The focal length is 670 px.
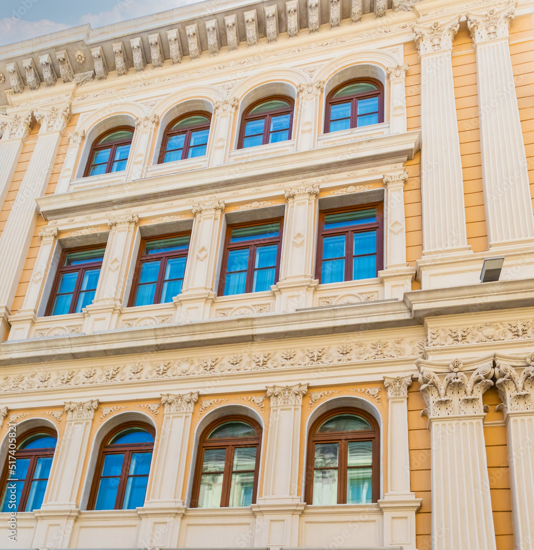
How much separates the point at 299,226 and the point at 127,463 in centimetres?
565

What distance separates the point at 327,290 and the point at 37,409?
237 inches

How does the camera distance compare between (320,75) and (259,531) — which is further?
(320,75)

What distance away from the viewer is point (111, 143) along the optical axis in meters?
17.9

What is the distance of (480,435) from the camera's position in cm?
984

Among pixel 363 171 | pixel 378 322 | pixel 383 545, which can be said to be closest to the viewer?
pixel 383 545

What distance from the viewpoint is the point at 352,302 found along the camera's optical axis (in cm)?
1217

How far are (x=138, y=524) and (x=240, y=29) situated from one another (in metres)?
12.7

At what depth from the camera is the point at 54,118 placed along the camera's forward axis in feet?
60.1

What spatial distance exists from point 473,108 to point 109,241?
8427 millimetres

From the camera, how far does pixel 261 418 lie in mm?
11484

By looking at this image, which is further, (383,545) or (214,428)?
(214,428)

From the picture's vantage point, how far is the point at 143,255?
49.7 feet

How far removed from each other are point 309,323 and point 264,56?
339 inches

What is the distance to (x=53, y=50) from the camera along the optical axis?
1880 centimetres

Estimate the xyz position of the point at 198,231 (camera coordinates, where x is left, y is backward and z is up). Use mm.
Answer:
(1481, -14477, 945)

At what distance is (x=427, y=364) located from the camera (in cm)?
1071

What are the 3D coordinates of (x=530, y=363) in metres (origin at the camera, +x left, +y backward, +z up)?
(-3.99, -10.10, -1.33)

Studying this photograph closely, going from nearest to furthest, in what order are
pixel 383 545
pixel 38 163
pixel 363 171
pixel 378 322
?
pixel 383 545
pixel 378 322
pixel 363 171
pixel 38 163

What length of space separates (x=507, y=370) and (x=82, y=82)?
14.2m

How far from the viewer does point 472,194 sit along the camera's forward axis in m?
12.8

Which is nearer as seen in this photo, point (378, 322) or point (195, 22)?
point (378, 322)

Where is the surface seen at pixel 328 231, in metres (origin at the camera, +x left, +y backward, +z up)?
(-1.28, -13.97, 0.90)
